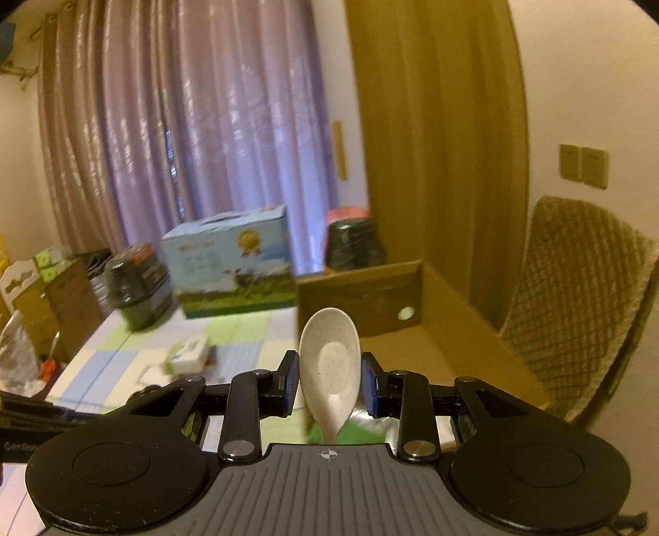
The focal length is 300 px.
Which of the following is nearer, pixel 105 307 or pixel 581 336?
pixel 581 336

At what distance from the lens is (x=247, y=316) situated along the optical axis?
657mm

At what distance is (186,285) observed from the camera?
2.065ft

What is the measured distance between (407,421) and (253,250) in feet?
1.87

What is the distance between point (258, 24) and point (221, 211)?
3.386 ft

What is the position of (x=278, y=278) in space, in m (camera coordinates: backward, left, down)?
(-0.634, 0.104, -0.015)

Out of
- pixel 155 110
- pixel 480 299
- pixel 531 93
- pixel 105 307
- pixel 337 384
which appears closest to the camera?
pixel 337 384

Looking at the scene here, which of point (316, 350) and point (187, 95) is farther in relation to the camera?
point (187, 95)

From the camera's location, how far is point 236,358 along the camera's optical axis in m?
0.53

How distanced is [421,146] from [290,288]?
47.3 cm

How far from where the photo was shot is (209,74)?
1208mm

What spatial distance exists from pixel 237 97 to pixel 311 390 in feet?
5.12

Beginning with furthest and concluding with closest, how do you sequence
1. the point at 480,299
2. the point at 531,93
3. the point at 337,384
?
the point at 480,299
the point at 531,93
the point at 337,384

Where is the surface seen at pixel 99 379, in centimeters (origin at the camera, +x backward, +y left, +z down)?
(-48.7, 47.2, 19.2)

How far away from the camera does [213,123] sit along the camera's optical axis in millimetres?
1324

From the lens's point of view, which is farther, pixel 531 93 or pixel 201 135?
pixel 201 135

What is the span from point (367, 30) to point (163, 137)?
46.60 inches

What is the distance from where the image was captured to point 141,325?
2.101 feet

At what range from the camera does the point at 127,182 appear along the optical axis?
1357 mm

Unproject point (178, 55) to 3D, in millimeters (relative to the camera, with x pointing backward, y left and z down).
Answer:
(-1111, 766, -1182)

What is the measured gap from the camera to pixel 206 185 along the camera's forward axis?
4.714 feet

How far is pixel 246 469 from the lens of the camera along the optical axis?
0.05 m

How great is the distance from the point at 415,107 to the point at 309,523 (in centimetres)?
80.0
